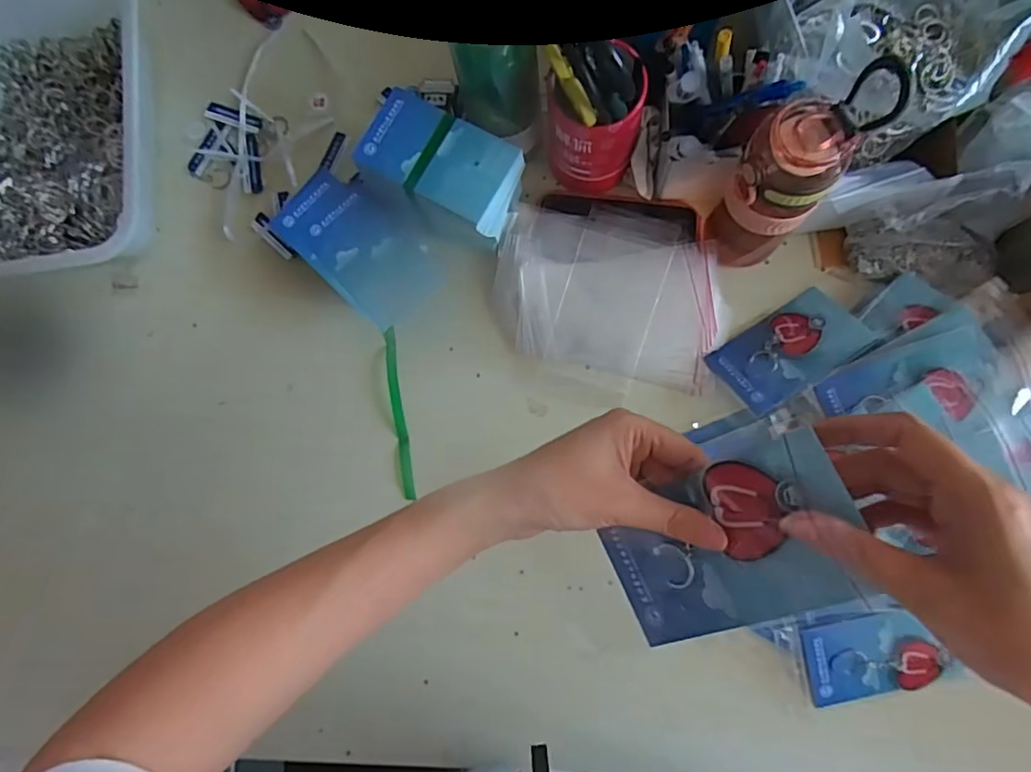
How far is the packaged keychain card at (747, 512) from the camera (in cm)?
30.3
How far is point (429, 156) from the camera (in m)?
0.522
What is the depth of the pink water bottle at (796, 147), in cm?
48.9
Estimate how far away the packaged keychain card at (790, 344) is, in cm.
56.4
